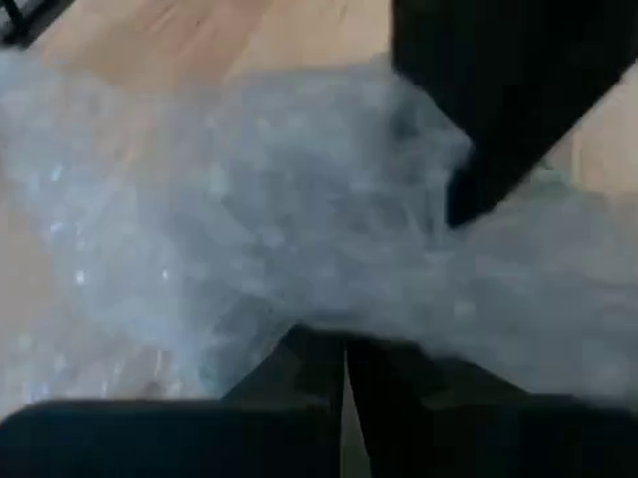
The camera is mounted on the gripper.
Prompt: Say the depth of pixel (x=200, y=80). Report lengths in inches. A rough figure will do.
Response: 9 inches

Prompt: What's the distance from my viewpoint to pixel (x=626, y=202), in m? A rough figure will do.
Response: 0.28 meters

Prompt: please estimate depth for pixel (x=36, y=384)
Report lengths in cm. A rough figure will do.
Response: 15 centimeters

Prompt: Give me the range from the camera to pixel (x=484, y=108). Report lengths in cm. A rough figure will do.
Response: 6 centimeters

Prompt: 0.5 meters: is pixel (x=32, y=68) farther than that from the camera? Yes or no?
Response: no

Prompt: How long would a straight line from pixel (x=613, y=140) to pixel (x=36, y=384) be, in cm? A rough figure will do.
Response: 37 centimeters

